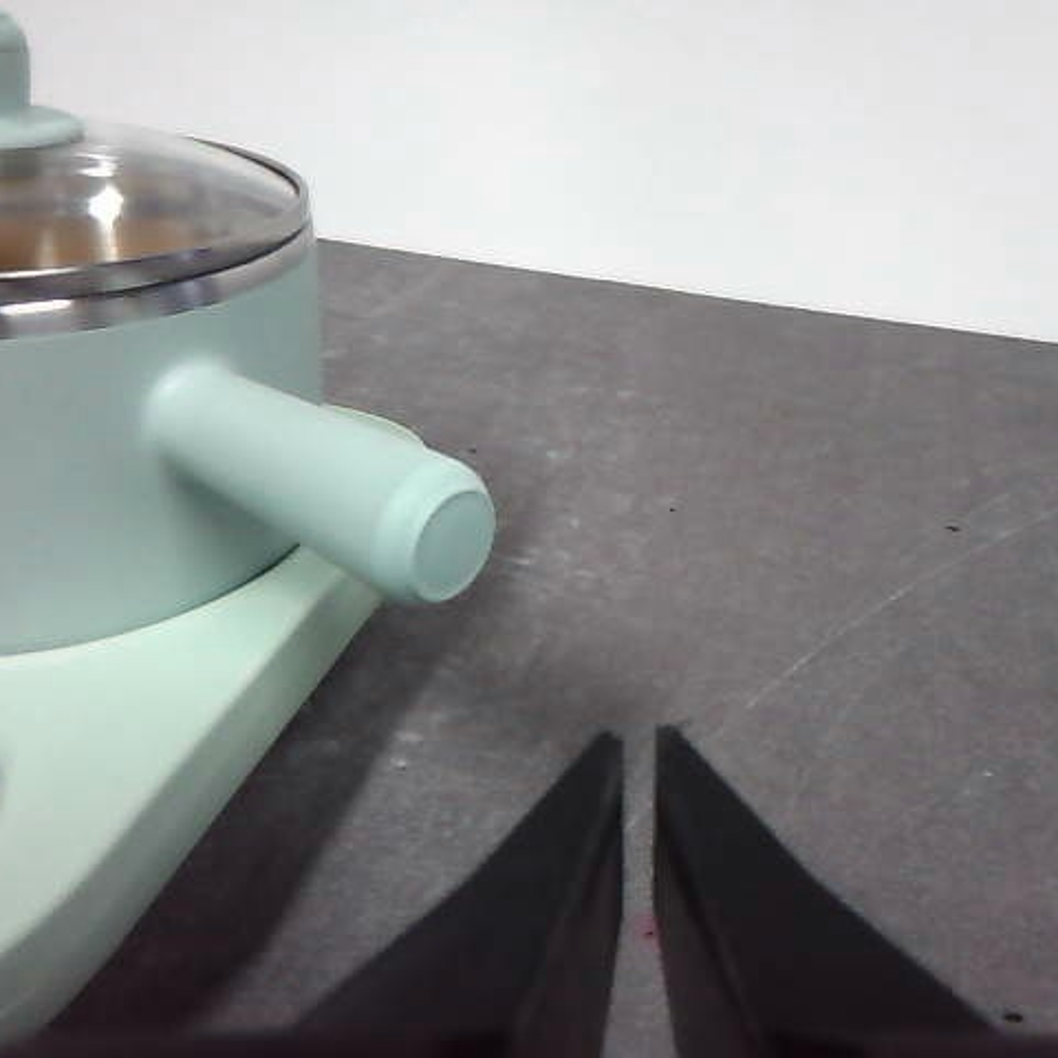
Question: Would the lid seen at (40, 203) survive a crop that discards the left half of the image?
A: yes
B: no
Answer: B

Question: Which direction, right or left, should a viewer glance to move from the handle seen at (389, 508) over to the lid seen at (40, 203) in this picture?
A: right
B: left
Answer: B

